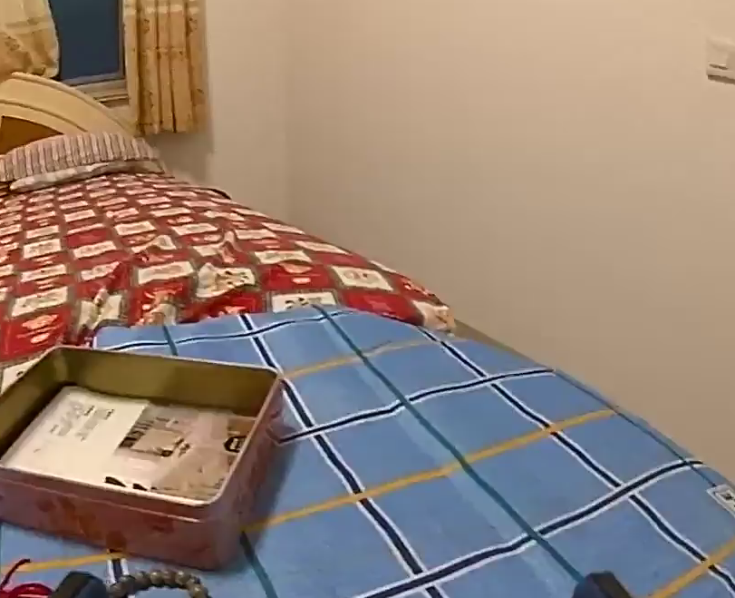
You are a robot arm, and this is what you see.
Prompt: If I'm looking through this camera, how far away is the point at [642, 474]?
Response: 33.5 cm

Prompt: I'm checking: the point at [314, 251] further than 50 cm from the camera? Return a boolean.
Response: true

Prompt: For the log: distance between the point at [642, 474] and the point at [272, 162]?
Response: 249.3 cm

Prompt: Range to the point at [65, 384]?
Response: 40.9 cm

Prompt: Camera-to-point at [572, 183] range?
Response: 136.4 cm

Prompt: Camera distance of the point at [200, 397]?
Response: 40.3 cm

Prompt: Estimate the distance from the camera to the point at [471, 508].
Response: 31.5 cm

